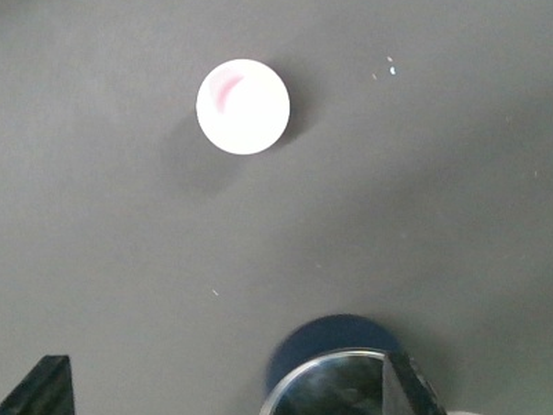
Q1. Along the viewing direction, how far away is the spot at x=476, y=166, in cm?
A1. I'd estimate 54.0 cm.

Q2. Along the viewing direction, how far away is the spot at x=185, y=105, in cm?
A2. I'd estimate 51.0 cm.

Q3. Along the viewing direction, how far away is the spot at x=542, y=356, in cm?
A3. I'd estimate 59.3 cm.

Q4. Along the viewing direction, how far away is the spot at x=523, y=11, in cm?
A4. I'd estimate 50.7 cm.

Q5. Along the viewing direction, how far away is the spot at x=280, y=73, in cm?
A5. I'd estimate 50.8 cm.

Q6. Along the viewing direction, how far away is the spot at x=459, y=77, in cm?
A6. I'd estimate 51.8 cm.

